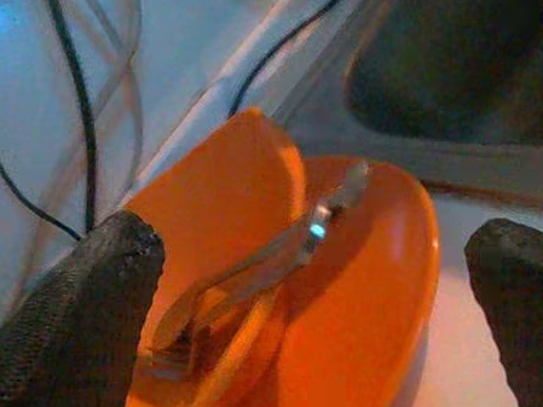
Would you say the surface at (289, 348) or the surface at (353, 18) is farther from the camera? surface at (353, 18)
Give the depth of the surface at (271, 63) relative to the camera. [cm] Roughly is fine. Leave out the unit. 43
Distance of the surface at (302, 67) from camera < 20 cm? no
